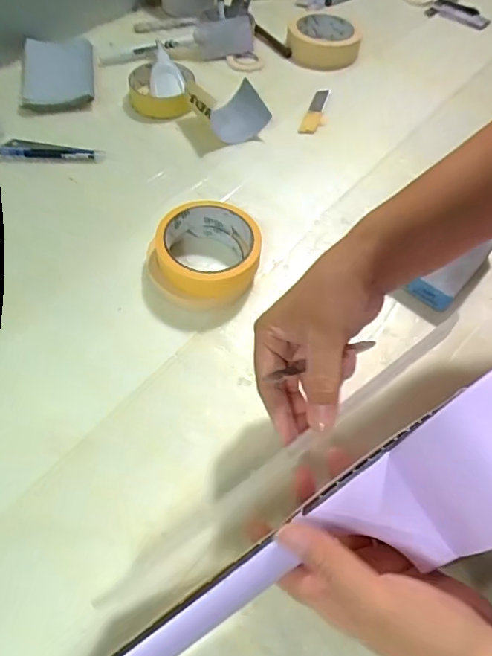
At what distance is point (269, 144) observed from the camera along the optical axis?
1.819 feet

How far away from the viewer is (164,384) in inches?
15.30

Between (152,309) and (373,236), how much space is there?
8.34 inches

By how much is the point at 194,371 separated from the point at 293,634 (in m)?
0.197

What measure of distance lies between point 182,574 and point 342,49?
647 mm

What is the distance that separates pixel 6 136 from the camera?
21.34 inches

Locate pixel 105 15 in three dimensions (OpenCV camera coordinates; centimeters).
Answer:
(-21.9, -48.5, 74.2)

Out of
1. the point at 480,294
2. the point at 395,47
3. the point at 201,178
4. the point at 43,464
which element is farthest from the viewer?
the point at 395,47

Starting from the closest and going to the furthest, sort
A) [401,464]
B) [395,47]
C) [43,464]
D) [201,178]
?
1. [401,464]
2. [43,464]
3. [201,178]
4. [395,47]

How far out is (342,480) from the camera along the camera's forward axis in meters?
0.263

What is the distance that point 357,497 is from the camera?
0.260 m

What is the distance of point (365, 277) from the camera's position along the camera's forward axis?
0.290 meters

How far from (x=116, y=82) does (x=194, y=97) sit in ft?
0.468

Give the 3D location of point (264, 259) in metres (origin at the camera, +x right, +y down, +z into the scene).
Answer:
(0.018, -0.066, 0.466)

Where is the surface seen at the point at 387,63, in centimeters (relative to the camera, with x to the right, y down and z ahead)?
(19.4, -36.2, 65.5)

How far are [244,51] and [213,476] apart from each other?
1.870 feet

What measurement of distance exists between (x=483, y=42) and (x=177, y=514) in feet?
2.479

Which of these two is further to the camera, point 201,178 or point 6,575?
point 201,178

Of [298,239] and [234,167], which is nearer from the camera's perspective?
[298,239]

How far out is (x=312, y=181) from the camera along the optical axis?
0.531 meters

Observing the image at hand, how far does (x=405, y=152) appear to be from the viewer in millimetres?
573

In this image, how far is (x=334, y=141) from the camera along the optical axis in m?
0.563

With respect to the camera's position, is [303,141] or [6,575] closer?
[6,575]
